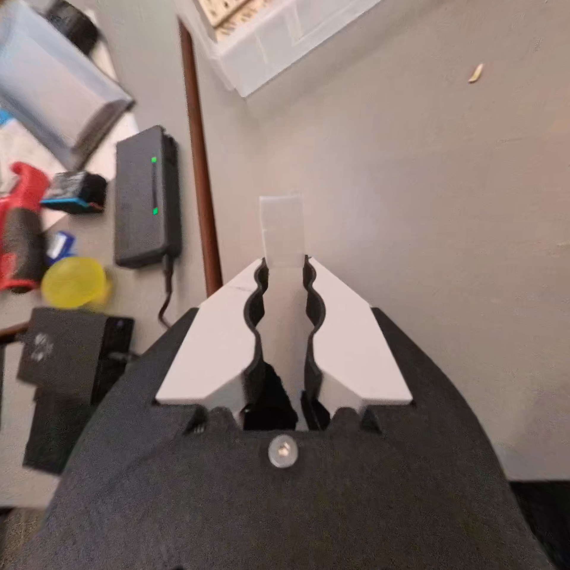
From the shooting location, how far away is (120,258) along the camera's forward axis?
0.693 feet

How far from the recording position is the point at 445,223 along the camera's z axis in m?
0.16

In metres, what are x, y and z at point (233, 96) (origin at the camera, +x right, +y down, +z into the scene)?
(-0.051, -0.187, 0.237)

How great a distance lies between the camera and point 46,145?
281 millimetres

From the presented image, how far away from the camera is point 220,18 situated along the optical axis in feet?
0.80

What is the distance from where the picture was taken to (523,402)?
136 millimetres

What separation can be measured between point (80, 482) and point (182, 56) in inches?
14.50

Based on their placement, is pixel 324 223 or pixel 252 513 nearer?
pixel 252 513

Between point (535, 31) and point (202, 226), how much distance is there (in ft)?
0.92

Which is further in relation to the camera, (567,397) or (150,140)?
(150,140)

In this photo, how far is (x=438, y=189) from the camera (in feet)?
0.55

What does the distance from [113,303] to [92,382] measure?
7.5cm

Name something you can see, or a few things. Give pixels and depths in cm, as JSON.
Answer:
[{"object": "white box", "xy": [277, 52], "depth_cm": 19.6}, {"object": "grey table", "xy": [416, 215], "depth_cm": 16.8}, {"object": "black power brick", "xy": [145, 197], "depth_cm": 21.4}]

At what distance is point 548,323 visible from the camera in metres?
0.14

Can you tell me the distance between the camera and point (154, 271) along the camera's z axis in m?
0.23

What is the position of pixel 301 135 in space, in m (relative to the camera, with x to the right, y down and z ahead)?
(0.014, -0.129, 0.206)

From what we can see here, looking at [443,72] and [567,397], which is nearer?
[567,397]

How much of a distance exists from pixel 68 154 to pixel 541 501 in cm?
56.8
